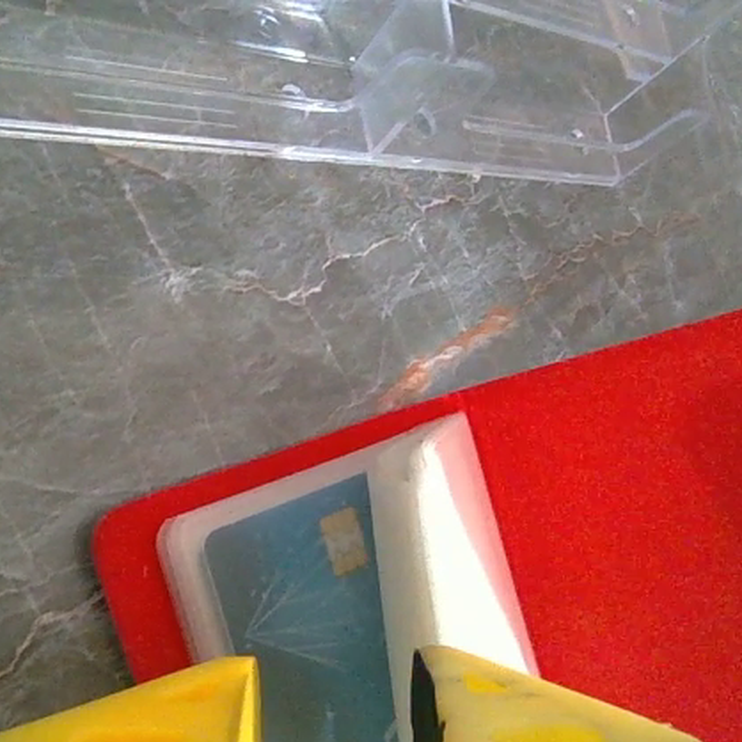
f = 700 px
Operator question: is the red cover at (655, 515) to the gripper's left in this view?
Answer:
no
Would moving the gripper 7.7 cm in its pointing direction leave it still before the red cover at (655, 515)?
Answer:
no
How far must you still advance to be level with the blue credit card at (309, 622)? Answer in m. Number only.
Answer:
0.016
